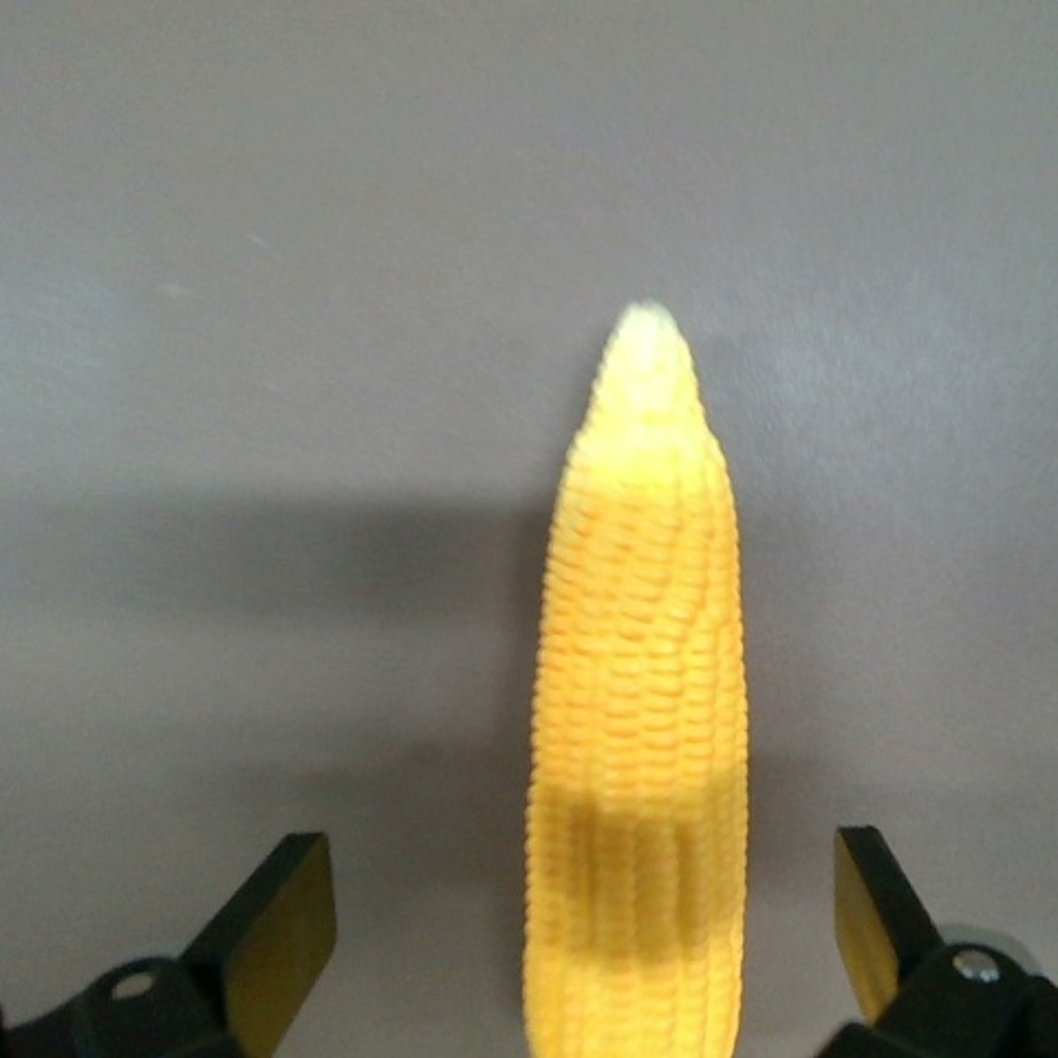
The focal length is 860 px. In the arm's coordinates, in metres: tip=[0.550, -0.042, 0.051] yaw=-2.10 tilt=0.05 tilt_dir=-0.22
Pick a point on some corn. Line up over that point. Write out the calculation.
Corn: pixel (640, 805)
Where the gripper would land: (589, 822)
Error right in the picture ≈ 0.011 m
Error up in the picture ≈ 0.003 m
Picture right, in the arm's axes = (cos(yaw), sin(yaw)) = (cos(-2.10), sin(-2.10)) = (-0.505, -0.863)
Picture up, in the arm's axes = (-sin(yaw), cos(yaw)) = (0.863, -0.505)
Move = error right * picture right + error up * picture up = 0.011 * (-0.505, -0.863) + 0.003 * (0.863, -0.505) = (-0.003, -0.011) m
New position = tip + move = (0.550, -0.042) + (-0.003, -0.011) = (0.547, -0.053) m
Length of the move = sqrt((-0.003)^2 + (-0.011)^2) = 0.011 m
Lined up before the move (within 0.02 m)? 0.011 < 0.02, so yes
